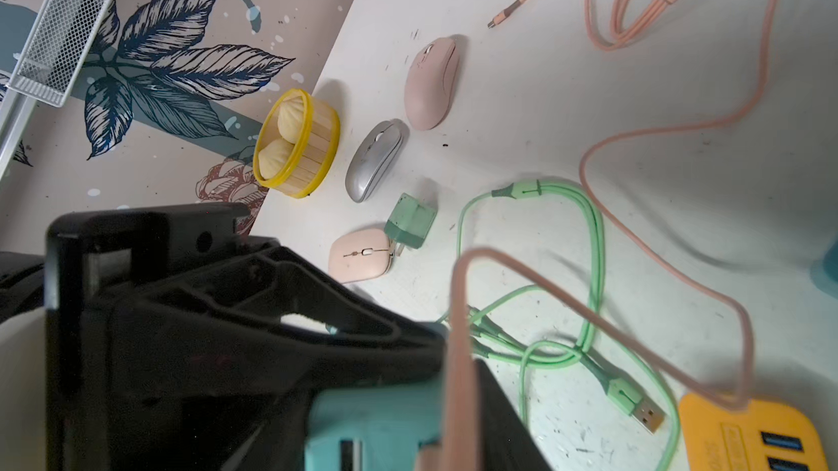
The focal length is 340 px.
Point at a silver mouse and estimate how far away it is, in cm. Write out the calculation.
Position in the image: (374, 159)
Edge pixels: (358, 148), (389, 169)
Apparent span = √((389 − 358)² + (169 − 148)²) = 37 px
Physical span ≈ 5.2 cm
Distance from the camera = focal length × physical span / apparent span = 340 × 5.2 / 37 = 47.8 cm
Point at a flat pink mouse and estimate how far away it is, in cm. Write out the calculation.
Position in the image: (359, 254)
Edge pixels: (355, 231), (365, 280)
Apparent span = √((365 − 355)² + (280 − 231)²) = 50 px
Physical span ≈ 5.7 cm
Distance from the camera = focal length × physical span / apparent span = 340 × 5.7 / 50 = 38.8 cm
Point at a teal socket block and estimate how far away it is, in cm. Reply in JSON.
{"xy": [370, 432], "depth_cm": 8.0}
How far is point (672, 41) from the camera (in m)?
0.263
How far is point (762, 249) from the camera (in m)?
0.199
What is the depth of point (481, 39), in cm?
40.1
